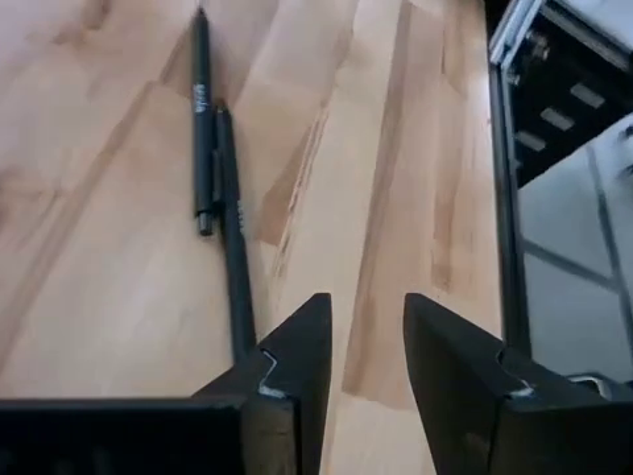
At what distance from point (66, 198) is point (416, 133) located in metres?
0.208

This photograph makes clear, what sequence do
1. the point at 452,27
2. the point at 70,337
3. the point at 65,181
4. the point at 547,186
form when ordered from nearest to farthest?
1. the point at 70,337
2. the point at 65,181
3. the point at 452,27
4. the point at 547,186

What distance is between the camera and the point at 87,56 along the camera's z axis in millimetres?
210

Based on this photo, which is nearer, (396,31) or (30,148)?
(30,148)

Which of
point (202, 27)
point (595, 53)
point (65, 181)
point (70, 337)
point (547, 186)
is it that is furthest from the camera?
point (547, 186)

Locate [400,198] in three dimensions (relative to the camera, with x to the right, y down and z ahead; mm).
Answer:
(50, -23, 251)

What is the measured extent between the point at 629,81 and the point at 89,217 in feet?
1.866

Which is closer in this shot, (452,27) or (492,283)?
(492,283)

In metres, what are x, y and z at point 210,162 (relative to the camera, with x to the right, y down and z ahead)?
(-0.050, -0.035, 0.205)

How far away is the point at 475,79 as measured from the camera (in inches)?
13.93

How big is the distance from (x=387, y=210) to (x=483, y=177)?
0.097 metres

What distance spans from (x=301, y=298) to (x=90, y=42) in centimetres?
16.3

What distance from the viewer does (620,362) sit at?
1528 millimetres

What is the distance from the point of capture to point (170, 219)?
7.39 inches

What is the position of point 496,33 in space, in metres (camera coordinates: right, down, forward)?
(0.166, -0.188, 0.386)

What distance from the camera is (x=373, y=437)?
0.178 metres

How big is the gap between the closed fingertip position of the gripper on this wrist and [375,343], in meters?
0.096

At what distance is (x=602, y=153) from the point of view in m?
2.259

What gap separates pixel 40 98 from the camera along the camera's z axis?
0.624ft

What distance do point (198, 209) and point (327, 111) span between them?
4.38 inches

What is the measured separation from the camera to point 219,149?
20.9 centimetres

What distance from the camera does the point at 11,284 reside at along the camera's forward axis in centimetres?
15.4

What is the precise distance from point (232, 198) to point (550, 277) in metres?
1.688

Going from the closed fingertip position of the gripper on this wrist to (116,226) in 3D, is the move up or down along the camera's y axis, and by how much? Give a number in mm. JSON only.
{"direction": "up", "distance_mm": 25}

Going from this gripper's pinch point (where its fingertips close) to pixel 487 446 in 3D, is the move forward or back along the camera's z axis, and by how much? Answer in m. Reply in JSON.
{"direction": "back", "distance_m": 0.048}

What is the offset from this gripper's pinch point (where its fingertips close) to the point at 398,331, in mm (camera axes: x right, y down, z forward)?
(25, 26, 98)

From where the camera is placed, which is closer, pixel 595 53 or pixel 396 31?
pixel 396 31
